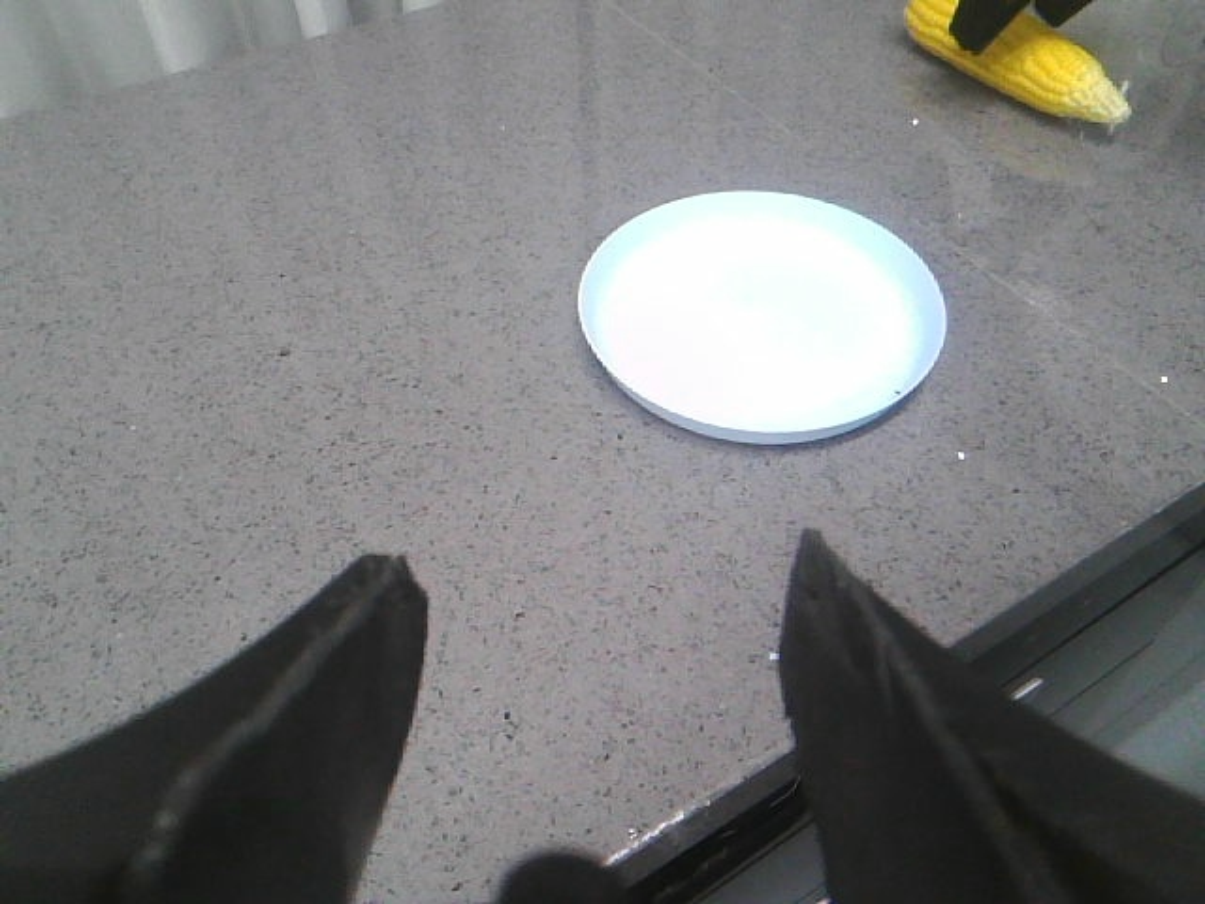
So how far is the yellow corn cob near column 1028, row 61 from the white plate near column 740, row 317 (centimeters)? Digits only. 29.6
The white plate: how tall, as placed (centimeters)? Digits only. 1.7
